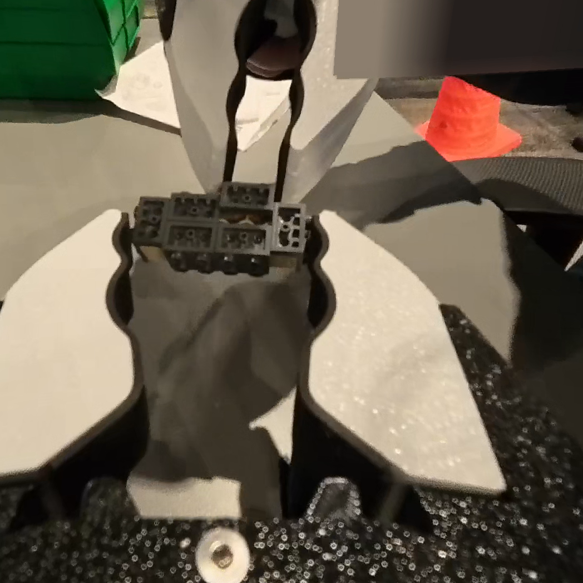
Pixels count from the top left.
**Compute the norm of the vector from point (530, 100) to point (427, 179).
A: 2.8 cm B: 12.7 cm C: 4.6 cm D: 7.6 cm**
D: 7.6 cm

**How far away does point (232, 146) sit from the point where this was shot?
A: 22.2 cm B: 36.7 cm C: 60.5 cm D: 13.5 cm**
D: 13.5 cm

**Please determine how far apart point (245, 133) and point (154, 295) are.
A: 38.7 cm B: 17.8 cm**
B: 17.8 cm

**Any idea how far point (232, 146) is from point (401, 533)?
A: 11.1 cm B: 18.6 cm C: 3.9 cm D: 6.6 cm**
A: 11.1 cm

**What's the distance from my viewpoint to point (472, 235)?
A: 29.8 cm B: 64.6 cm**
A: 29.8 cm

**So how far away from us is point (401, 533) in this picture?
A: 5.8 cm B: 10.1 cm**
A: 5.8 cm

